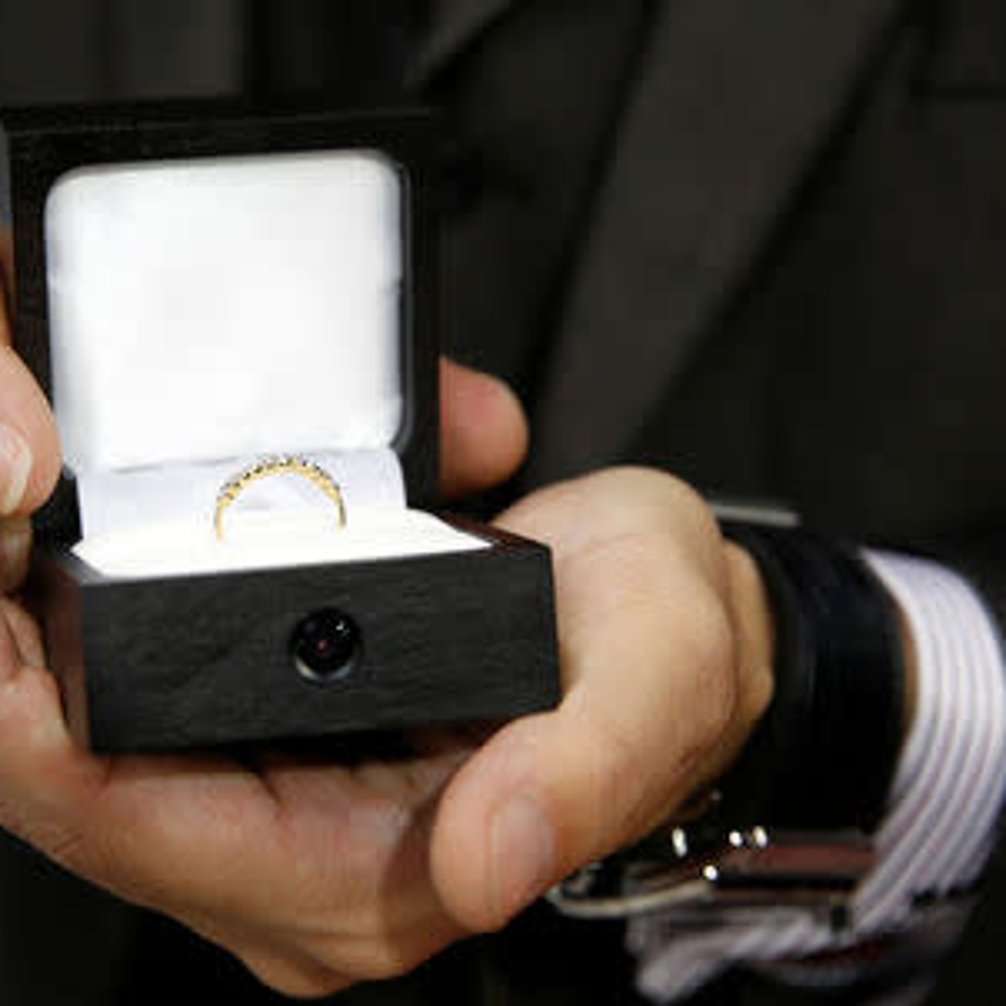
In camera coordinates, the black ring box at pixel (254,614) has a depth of 32.4 centimeters.
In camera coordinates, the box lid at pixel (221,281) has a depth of 38.8 centimeters.
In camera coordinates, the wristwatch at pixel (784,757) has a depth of 36.8 centimeters.
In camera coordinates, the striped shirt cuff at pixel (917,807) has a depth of 38.4 centimeters.
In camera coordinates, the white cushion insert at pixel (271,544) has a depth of 36.3 centimeters.
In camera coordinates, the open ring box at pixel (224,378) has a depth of 39.2 centimeters.
